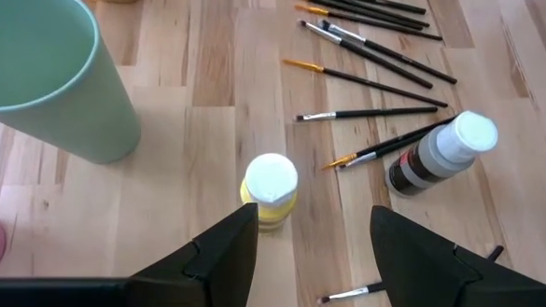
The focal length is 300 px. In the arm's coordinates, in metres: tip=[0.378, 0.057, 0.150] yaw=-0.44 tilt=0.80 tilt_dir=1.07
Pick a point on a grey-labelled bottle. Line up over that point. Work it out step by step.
Grey-labelled bottle: at (446, 150)
Spot straight below the gripper: (294, 273)
Offset right in the picture ≈ 0.092 m
Offset up in the picture ≈ 0.064 m
Picture right, in the arm's axes = (cos(yaw), sin(yaw)) = (cos(-0.44), sin(-0.44)) = (0.905, -0.426)
Picture up, in the arm's axes = (-sin(yaw), cos(yaw)) = (0.426, 0.905)
Move = offset right × picture right + offset up × picture up = 0.092 × (0.905, -0.426) + 0.064 × (0.426, 0.905) = (0.111, 0.019) m
New position = tip + move = (0.378, 0.057) + (0.111, 0.019) = (0.489, 0.076) m
Length of the move = √(0.111² + 0.019²) = 0.113 m
Already lined up (within 0.02 m)? 0.113 ≥ 0.02, so no
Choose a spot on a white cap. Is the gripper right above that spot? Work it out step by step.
White cap: at (468, 138)
Spot straight below the gripper: (294, 273)
Offset right in the picture ≈ 0.098 m
Offset up in the picture ≈ 0.065 m
Picture right, in the arm's axes = (cos(yaw), sin(yaw)) = (cos(-0.44), sin(-0.44)) = (0.905, -0.426)
Picture up, in the arm's axes = (-sin(yaw), cos(yaw)) = (0.426, 0.905)
Move = offset right × picture right + offset up × picture up = 0.098 × (0.905, -0.426) + 0.065 × (0.426, 0.905) = (0.116, 0.017) m
New position = tip + move = (0.378, 0.057) + (0.116, 0.017) = (0.494, 0.074) m
Length of the move = √(0.116² + 0.017²) = 0.117 m
Lined up (within 0.02 m)? 0.117 ≥ 0.02, so no
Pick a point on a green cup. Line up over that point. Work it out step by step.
Green cup: at (61, 101)
Spot straight below the gripper: (294, 273)
Offset right in the picture ≈ -0.130 m
Offset up in the picture ≈ 0.072 m
Picture right, in the arm's axes = (cos(yaw), sin(yaw)) = (cos(-0.44), sin(-0.44)) = (0.905, -0.426)
Picture up, in the arm's axes = (-sin(yaw), cos(yaw)) = (0.426, 0.905)
Move = offset right × picture right + offset up × picture up = -0.130 × (0.905, -0.426) + 0.072 × (0.426, 0.905) = (-0.087, 0.121) m
New position = tip + move = (0.378, 0.057) + (-0.087, 0.121) = (0.291, 0.178) m
Length of the move = √((-0.087)² + 0.121²) = 0.149 m
Already lined up (within 0.02 m)? 0.149 ≥ 0.02, so no
